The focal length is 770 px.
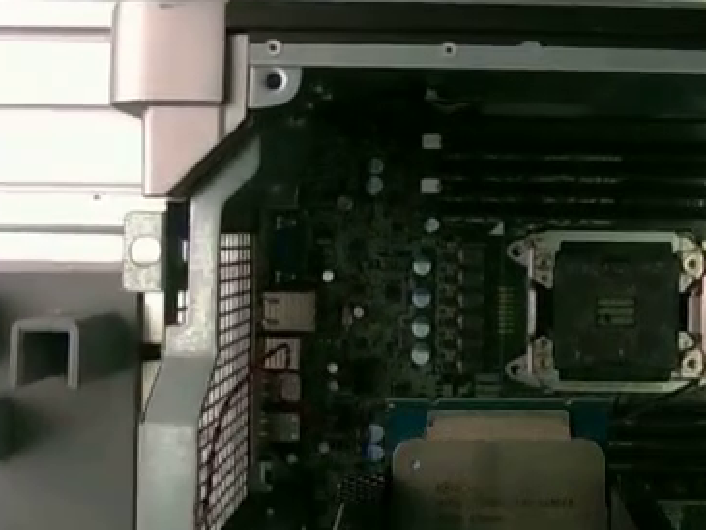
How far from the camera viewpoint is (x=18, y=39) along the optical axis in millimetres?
404

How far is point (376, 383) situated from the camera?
0.367m

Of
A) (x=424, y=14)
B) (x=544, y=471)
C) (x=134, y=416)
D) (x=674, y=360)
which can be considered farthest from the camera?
(x=134, y=416)

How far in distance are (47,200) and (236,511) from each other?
189 mm

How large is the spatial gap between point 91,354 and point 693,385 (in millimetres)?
279

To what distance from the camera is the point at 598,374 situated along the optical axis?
0.353m

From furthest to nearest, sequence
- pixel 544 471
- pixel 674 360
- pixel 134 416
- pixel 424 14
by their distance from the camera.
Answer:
1. pixel 134 416
2. pixel 674 360
3. pixel 424 14
4. pixel 544 471

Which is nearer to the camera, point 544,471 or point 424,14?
point 544,471

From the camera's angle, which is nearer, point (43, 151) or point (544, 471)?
point (544, 471)

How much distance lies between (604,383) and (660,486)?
0.178ft

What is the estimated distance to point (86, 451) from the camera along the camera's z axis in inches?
15.82

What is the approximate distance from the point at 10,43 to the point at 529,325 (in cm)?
29.6

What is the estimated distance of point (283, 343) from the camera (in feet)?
1.124

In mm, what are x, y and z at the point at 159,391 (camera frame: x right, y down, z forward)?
(-54, 35, 229)

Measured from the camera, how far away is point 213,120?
8.71 inches

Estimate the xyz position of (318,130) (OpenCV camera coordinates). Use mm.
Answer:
(-16, -64, 366)

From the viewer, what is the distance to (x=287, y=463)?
36.5 cm

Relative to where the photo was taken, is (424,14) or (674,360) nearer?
(424,14)

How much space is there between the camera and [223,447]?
29.9 centimetres

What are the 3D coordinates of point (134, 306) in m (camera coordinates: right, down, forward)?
(-0.107, 0.020, 0.398)

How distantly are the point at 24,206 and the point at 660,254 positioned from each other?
1.034 ft

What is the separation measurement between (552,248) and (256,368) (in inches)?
5.67

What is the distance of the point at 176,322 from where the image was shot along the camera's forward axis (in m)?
0.241
